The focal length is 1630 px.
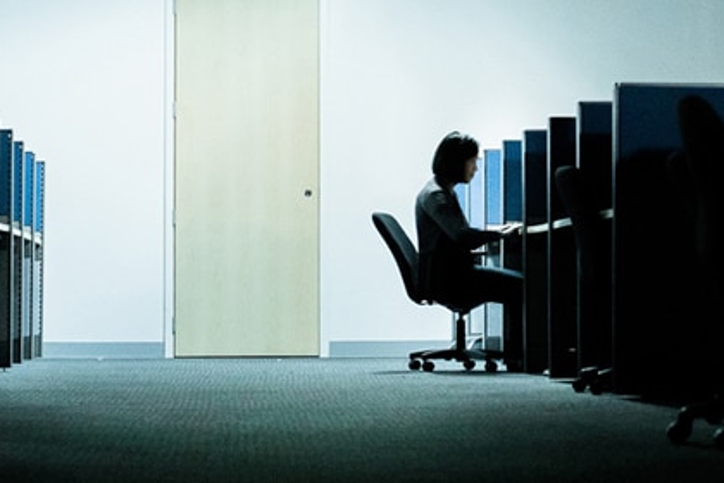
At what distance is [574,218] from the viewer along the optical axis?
5.94 meters

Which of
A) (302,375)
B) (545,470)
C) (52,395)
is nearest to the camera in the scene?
(545,470)

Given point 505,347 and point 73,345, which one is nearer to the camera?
point 505,347

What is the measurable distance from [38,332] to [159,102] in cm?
165

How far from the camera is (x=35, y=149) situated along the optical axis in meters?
10.5

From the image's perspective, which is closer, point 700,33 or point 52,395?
point 52,395

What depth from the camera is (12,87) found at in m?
10.5

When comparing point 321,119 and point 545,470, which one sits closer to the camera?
point 545,470

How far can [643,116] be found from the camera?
5.67m

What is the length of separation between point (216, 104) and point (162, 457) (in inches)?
274

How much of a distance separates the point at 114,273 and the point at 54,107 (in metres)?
1.13

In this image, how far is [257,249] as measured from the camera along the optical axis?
10.6m

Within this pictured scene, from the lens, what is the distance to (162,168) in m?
10.5

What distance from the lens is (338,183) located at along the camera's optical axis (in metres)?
10.6

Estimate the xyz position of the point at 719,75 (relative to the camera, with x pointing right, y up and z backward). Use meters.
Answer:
(2.39, 1.11, -10.76)

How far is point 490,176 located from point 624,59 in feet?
6.58

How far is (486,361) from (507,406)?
8.07ft

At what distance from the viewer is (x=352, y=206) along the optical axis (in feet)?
34.8

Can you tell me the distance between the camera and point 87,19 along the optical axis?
1054 cm

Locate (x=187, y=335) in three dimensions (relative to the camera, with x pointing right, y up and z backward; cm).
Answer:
(-112, -60, -1054)

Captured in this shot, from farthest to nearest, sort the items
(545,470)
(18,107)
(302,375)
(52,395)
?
(18,107) → (302,375) → (52,395) → (545,470)

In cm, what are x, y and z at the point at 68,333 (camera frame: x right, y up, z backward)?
(-189, -59, -1054)

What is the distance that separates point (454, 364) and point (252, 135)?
231 cm
